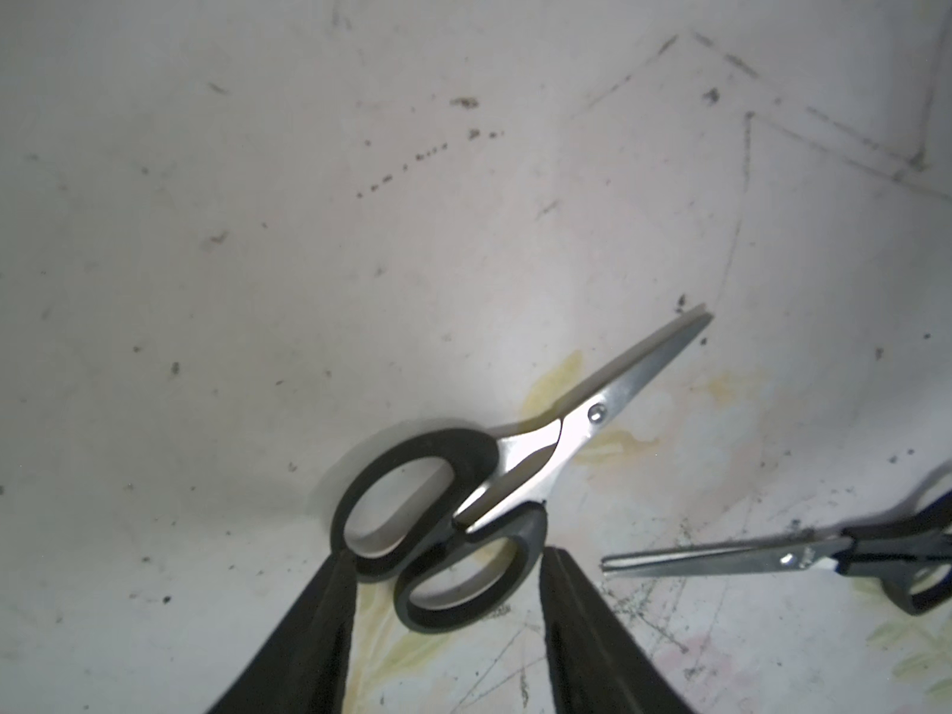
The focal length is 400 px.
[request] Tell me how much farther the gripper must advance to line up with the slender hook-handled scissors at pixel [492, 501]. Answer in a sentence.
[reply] The gripper's remaining advance to be level with the slender hook-handled scissors at pixel [492, 501] is 0.8 inches.
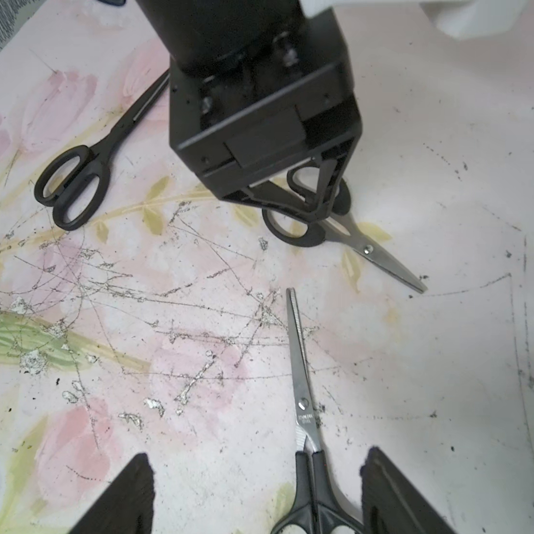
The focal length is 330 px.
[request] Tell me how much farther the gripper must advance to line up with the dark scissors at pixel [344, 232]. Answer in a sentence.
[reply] The gripper's remaining advance to be level with the dark scissors at pixel [344, 232] is 5.7 inches.
